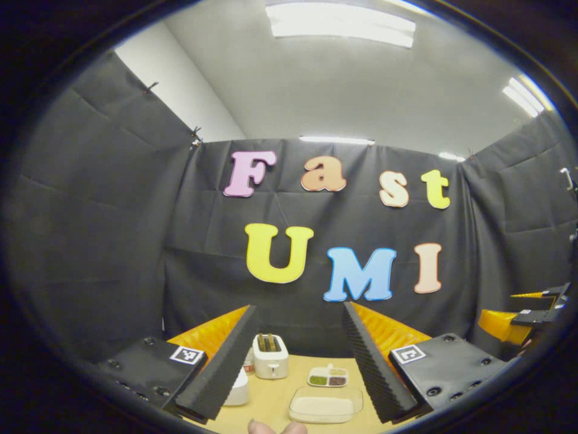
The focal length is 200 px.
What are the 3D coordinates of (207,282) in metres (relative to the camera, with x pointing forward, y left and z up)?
(0.875, 0.426, -0.379)

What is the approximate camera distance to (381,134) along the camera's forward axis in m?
2.323

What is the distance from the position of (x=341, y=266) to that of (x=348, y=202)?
361 millimetres

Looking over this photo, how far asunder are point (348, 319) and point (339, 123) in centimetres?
284.1

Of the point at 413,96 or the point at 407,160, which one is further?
the point at 413,96

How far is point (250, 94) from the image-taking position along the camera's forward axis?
206.4 cm

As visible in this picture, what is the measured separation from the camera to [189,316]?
31.75 inches

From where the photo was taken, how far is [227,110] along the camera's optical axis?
7.829 ft

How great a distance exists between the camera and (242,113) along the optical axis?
2450mm

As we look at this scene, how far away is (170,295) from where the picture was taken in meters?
0.849

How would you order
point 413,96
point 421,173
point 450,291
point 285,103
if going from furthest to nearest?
point 285,103, point 413,96, point 421,173, point 450,291

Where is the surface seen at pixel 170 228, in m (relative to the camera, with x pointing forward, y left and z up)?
(0.981, 0.709, -0.072)

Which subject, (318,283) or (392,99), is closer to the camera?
(318,283)

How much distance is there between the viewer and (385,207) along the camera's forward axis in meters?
0.895

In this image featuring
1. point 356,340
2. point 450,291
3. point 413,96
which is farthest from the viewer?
point 413,96

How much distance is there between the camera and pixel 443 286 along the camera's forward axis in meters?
0.703

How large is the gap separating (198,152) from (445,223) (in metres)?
1.641

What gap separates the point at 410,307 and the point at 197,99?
293.2cm

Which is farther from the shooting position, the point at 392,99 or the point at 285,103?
the point at 285,103

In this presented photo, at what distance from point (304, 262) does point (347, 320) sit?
2.499 ft

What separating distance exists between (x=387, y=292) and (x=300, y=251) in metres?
0.484

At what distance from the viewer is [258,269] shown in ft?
2.860

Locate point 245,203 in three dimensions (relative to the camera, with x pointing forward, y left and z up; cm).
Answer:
(100.0, 23.3, 8.2)
